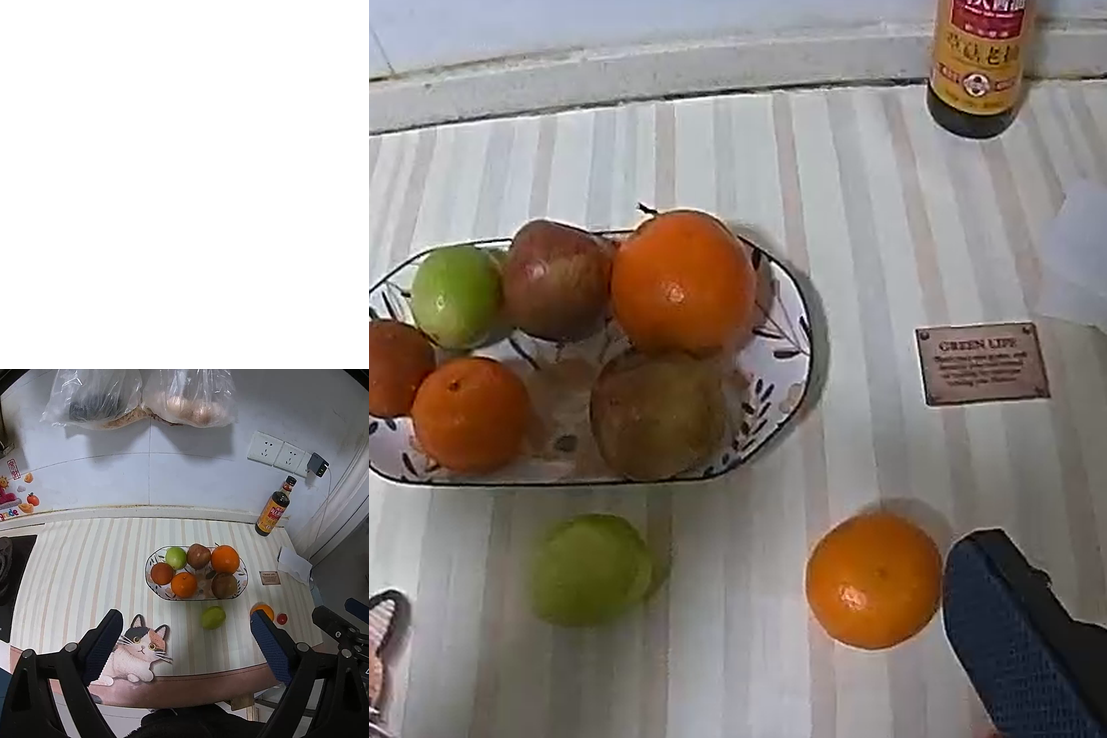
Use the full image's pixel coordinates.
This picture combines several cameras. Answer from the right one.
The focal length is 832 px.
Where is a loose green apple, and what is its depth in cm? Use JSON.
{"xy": [592, 570], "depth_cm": 36.0}
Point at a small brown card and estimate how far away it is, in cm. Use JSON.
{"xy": [982, 363], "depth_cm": 43.1}
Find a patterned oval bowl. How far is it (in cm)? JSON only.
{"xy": [799, 370], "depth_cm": 42.1}
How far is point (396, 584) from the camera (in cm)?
41.7
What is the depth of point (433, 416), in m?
0.408
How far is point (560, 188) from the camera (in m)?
0.546
